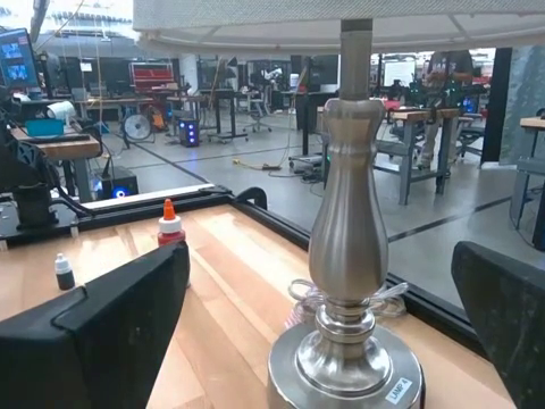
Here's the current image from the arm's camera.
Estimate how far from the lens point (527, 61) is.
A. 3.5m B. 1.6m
A.

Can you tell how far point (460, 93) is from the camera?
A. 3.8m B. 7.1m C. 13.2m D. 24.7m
A.

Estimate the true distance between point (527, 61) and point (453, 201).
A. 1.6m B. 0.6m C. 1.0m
A.

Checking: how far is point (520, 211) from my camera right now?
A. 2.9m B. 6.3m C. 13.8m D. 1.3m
A.

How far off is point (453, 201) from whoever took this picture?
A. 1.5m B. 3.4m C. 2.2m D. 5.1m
B.

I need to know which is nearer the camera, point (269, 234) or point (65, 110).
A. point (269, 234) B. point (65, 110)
A.

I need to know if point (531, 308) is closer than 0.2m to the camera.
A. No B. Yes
B.

